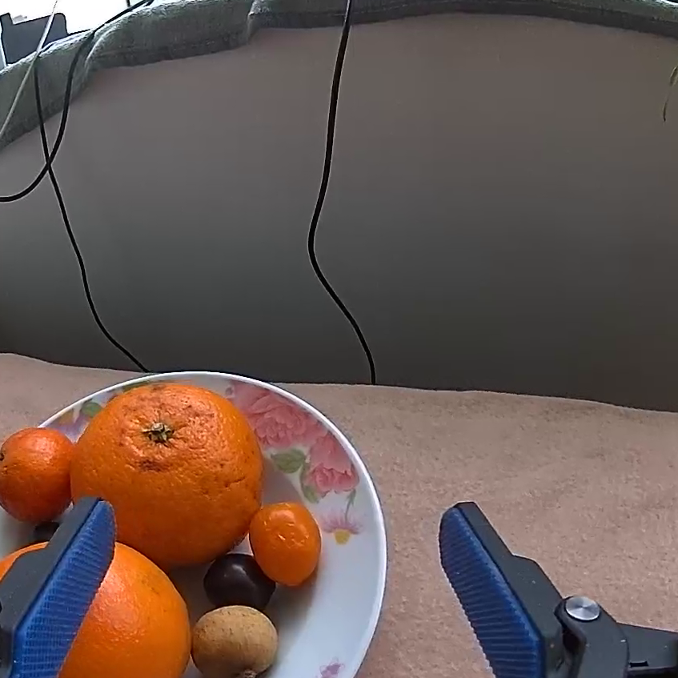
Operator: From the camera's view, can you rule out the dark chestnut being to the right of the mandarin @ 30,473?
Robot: no
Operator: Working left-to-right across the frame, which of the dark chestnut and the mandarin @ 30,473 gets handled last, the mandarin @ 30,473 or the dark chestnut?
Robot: the dark chestnut
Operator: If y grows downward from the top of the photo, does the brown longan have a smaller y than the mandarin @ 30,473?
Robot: no
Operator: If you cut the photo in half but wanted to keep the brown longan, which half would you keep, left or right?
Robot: left
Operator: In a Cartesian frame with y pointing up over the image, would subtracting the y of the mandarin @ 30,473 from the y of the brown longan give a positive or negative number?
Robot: negative
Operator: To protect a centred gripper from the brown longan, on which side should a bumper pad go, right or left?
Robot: left
